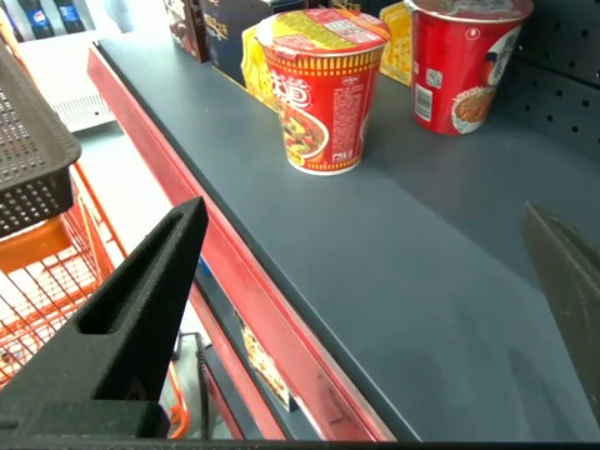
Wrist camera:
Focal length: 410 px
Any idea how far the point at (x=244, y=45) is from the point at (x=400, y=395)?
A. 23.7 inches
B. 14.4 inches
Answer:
B
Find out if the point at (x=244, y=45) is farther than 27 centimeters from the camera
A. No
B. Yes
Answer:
B
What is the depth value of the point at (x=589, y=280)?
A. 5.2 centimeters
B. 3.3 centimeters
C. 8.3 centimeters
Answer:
C
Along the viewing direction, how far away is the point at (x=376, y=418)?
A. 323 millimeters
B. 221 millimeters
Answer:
B
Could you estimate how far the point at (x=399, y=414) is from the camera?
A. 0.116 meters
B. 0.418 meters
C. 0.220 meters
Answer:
C
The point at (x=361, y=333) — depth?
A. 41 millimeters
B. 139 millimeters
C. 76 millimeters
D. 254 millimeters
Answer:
D
